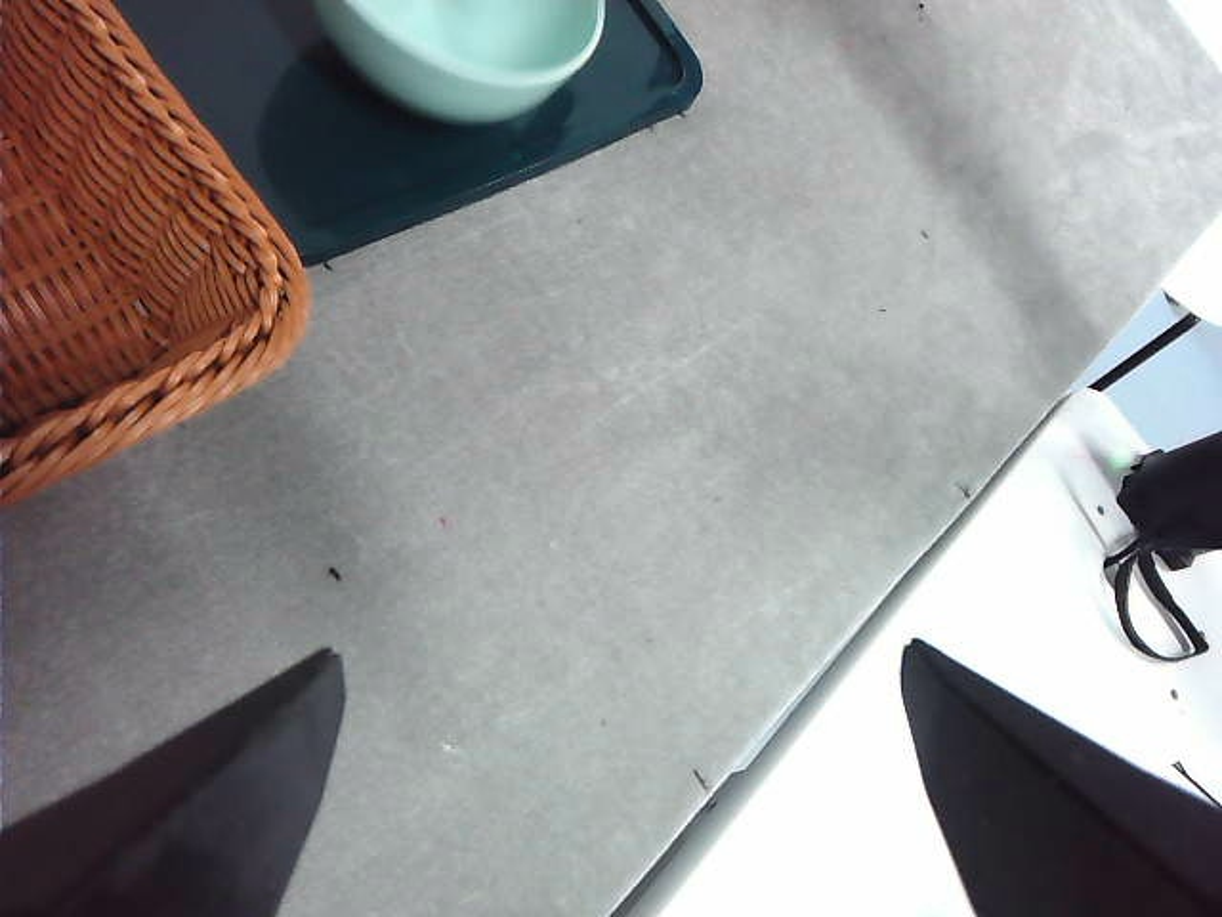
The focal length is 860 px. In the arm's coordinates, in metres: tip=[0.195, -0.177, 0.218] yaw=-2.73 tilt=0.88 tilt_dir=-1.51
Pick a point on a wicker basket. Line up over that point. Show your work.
Wicker basket: at (155, 295)
Spot straight below the gripper: (397, 793)
Gap right in the image ≈ -0.101 m
Gap up in the image ≈ 0.150 m
Image right, in the arm's axes = (cos(yaw), sin(yaw)) = (cos(-2.73), sin(-2.73)) = (-0.916, -0.400)
Image up, in the arm's axes = (-sin(yaw), cos(yaw)) = (0.400, -0.916)
Move = gap right * image right + gap up * image up = -0.101 * (-0.916, -0.400) + 0.150 * (0.400, -0.916) = (0.153, -0.097) m
Goal = tip + move = (0.195, -0.177) + (0.153, -0.097) = (0.348, -0.274) m
Distance to move = sqrt(0.153^2 + (-0.097)^2) = 0.181 m
Already lined up (within 0.02 m)? 0.181 >= 0.02, so no
